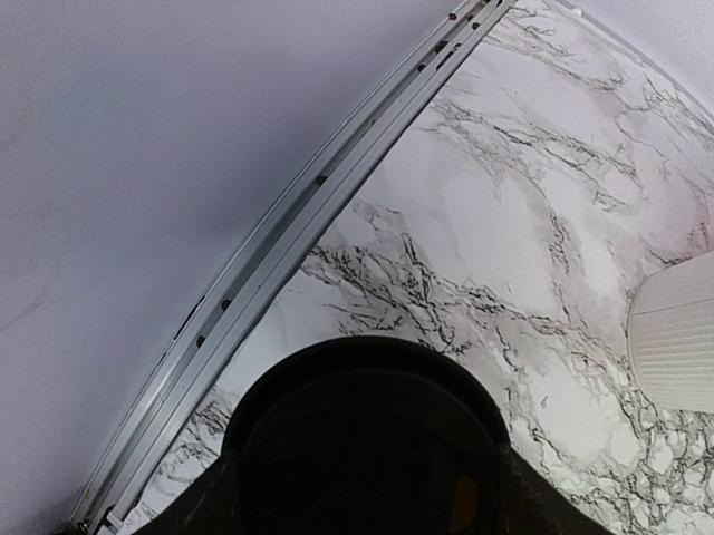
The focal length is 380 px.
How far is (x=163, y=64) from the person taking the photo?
116 mm

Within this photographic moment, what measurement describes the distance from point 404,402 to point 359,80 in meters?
0.252

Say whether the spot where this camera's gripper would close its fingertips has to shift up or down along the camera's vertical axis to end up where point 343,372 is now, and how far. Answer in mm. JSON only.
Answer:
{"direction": "up", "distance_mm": 28}

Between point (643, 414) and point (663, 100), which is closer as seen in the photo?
point (643, 414)

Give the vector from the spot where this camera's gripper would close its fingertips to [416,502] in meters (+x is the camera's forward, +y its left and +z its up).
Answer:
(-0.010, -0.012, -0.005)

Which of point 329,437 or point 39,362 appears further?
point 39,362

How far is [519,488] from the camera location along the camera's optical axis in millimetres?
67

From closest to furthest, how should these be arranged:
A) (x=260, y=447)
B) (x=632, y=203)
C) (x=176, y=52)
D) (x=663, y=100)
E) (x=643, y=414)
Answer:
(x=260, y=447) → (x=176, y=52) → (x=643, y=414) → (x=632, y=203) → (x=663, y=100)

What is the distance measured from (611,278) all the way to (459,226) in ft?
0.383

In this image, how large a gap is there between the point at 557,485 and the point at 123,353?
0.288 meters

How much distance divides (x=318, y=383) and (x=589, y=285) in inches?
8.18

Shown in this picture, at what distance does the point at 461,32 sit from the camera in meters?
0.313

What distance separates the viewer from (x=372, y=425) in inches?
3.54

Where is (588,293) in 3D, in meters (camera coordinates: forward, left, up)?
(0.220, -0.149, -0.013)

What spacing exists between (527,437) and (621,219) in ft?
0.558

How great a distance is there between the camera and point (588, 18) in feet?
0.951

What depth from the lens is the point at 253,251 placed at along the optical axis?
0.271 m

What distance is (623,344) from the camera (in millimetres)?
212

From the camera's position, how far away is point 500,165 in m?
0.239

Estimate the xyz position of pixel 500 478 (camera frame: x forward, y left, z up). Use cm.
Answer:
(7.4, -3.1, -4.7)

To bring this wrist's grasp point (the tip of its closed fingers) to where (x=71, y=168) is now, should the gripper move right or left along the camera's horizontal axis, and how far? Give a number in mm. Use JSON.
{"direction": "left", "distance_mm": 109}

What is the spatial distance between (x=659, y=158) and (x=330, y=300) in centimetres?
29.8

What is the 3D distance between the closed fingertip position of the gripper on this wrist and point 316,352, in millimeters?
35

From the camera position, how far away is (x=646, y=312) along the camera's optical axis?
0.198 metres

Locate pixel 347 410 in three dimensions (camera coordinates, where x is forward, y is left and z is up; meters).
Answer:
(0.091, 0.004, -0.034)

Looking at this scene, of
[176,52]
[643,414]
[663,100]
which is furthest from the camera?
[663,100]

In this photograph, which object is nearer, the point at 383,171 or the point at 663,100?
the point at 383,171
